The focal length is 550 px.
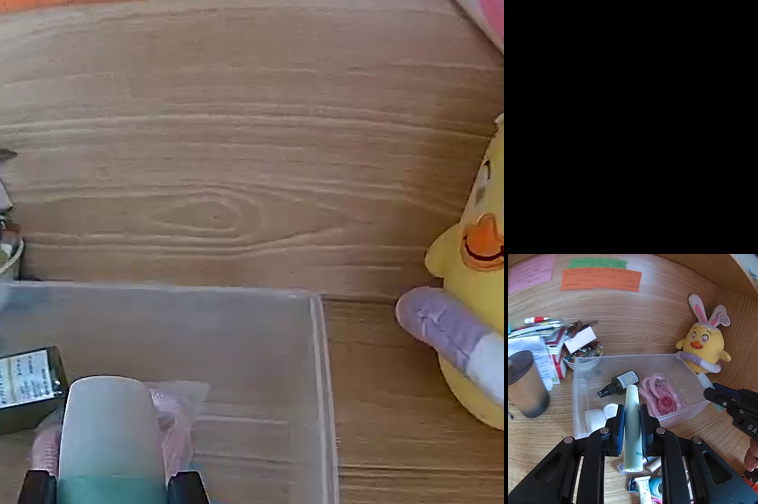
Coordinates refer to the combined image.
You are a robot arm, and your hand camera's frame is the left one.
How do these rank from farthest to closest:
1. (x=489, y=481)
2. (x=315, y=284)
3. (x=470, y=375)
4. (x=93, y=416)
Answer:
(x=315, y=284), (x=489, y=481), (x=470, y=375), (x=93, y=416)

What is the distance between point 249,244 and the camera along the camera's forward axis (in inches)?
15.27

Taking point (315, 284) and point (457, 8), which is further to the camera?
point (315, 284)

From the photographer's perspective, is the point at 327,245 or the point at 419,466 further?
the point at 327,245

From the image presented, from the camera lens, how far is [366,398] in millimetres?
311

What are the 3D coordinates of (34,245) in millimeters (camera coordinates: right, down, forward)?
(-161, -7, 391)

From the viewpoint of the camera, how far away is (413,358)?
34.5 cm

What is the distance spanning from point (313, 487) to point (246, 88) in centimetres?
24.4

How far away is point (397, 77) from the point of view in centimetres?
33.1

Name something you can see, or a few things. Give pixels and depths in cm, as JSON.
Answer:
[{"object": "frosted cap", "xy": [111, 430], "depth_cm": 11.4}]

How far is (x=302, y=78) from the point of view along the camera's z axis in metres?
0.336

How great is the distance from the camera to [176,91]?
1.127 feet

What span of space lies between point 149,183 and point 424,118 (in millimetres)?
190

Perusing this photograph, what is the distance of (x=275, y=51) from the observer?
1.081 ft

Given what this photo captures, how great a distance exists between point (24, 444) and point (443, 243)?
0.291 meters

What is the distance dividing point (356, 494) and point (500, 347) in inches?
3.86

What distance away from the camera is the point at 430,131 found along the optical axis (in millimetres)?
345

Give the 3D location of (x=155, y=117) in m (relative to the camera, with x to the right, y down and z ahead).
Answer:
(-0.059, -0.089, 0.351)
